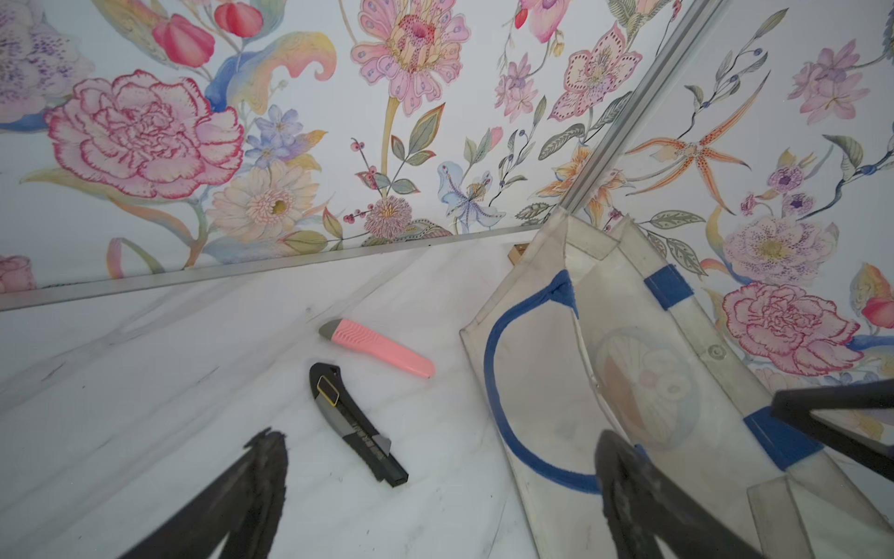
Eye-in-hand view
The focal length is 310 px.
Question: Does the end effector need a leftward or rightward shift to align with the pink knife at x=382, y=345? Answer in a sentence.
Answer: Pretty sure it's left.

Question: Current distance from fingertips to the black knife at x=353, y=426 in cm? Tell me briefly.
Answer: 28.4cm from the fingertips.

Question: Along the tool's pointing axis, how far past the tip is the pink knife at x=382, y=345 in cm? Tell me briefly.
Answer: Estimated 26.9cm.

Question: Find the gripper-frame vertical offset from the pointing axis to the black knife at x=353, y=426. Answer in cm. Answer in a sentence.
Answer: The gripper should go 20.5cm down.

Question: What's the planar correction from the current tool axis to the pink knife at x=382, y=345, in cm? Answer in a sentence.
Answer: Go 8.1cm left and 18.0cm down.

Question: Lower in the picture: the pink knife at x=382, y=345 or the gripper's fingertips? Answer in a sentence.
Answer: In the picture, the gripper's fingertips appear lower than the pink knife at x=382, y=345.

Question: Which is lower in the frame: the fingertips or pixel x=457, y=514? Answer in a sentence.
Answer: Pixel x=457, y=514 is lower in the frame.

